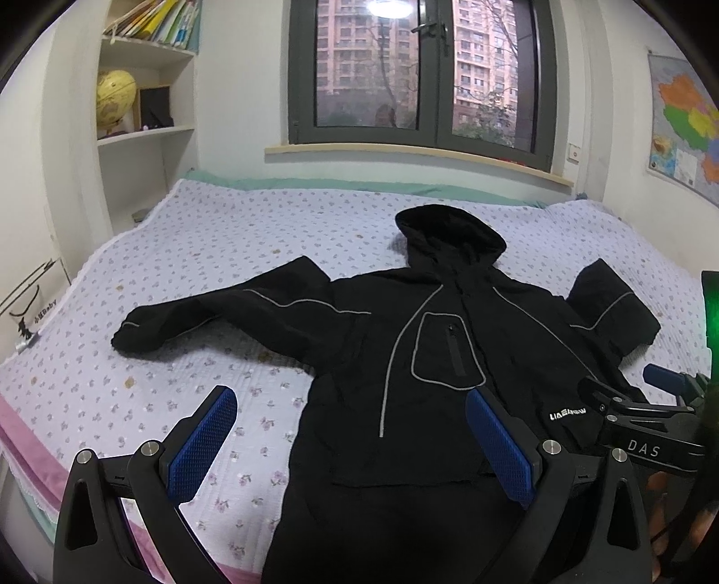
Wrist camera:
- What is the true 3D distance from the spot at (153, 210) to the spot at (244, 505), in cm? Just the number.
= 90.7
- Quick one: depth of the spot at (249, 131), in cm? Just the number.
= 84.1
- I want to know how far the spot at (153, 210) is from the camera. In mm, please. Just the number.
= 704
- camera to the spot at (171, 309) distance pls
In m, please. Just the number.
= 0.322
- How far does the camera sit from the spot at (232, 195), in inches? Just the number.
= 33.1
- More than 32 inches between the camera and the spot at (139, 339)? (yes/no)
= No.
